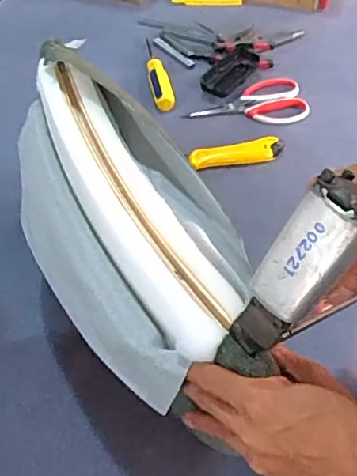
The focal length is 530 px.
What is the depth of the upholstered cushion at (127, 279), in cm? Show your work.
Edge pixels: (45, 42), (181, 415)
True size parallel to the image plane ≈ 34.9 cm
Size in pixels = √((181 − 45)² + (415 − 42)²) = 397 px
Distance from the camera = focal length × true size ÷ size in pixels = 530 × 34.9 ÷ 397 = 46.6 cm
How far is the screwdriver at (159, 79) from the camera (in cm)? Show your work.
Edge pixels: (146, 37), (169, 111)
True size parallel to the image plane ≈ 12.8 cm
Size in pixels = √((169 − 146)² + (111 − 37)²) = 77 px
Distance from the camera = focal length × true size ÷ size in pixels = 530 × 12.8 ÷ 77 = 88.1 cm
